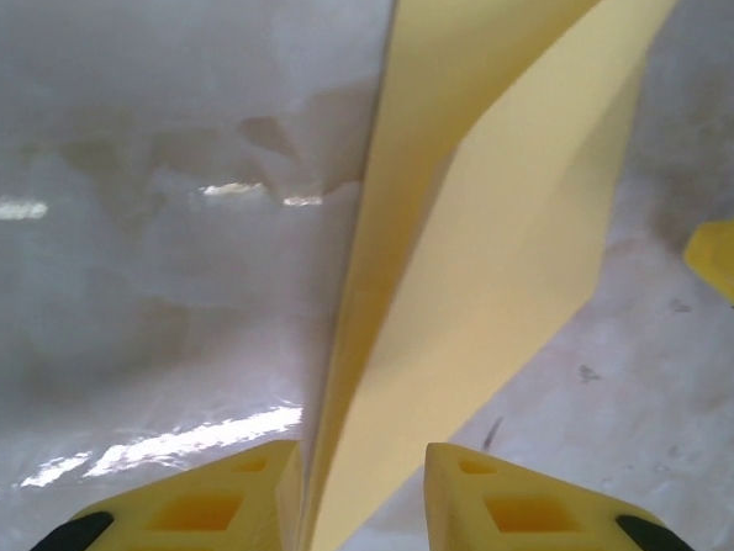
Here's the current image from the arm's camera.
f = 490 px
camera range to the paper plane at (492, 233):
147 millimeters
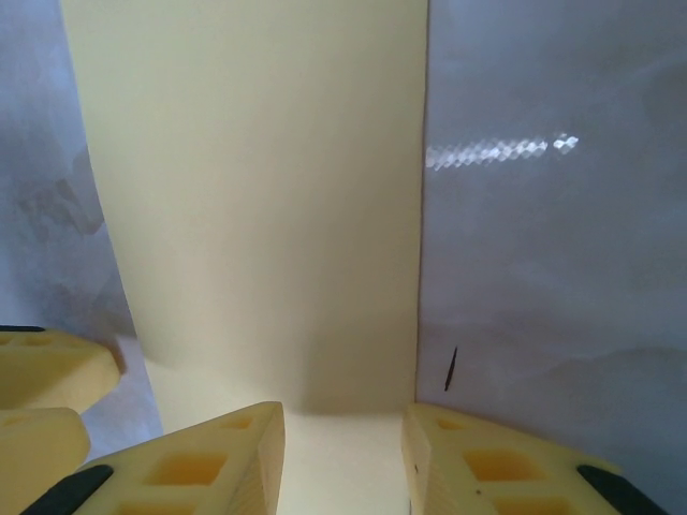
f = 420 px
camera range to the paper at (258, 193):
96 millimeters
